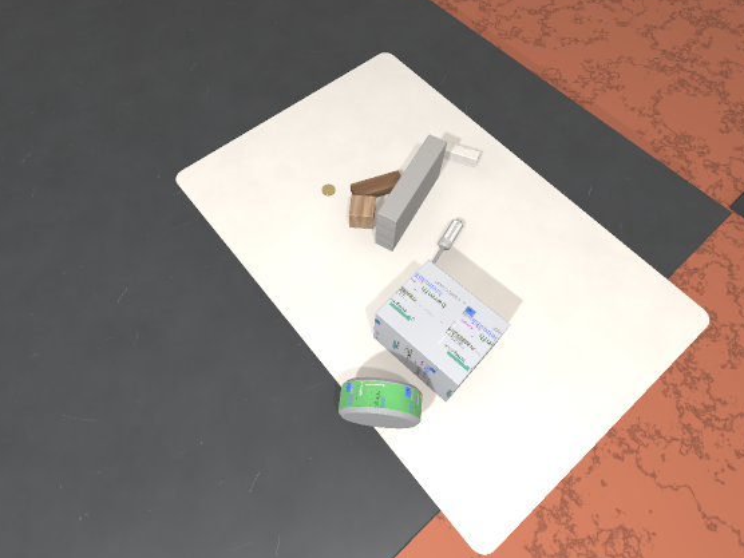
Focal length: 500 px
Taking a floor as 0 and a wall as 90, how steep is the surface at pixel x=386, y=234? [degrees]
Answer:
90
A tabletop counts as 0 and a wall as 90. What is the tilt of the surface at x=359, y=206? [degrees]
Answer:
0
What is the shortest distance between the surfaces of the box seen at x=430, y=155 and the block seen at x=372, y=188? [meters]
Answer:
0.007
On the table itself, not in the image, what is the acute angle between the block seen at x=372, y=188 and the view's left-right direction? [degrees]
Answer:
21
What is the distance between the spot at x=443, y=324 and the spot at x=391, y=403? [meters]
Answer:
0.099
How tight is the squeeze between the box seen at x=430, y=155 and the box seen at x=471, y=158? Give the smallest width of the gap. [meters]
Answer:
0.031
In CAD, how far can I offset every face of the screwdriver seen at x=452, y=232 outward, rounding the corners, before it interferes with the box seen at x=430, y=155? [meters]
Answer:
0.046
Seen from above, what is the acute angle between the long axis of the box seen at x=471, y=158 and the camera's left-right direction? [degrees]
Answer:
21
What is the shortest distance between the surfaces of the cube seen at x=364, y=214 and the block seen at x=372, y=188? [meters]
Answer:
0.007
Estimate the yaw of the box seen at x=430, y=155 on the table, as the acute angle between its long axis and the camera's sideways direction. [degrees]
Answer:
61
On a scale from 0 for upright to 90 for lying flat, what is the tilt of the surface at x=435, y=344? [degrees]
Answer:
90
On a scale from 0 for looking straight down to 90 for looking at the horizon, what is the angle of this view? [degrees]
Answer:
25
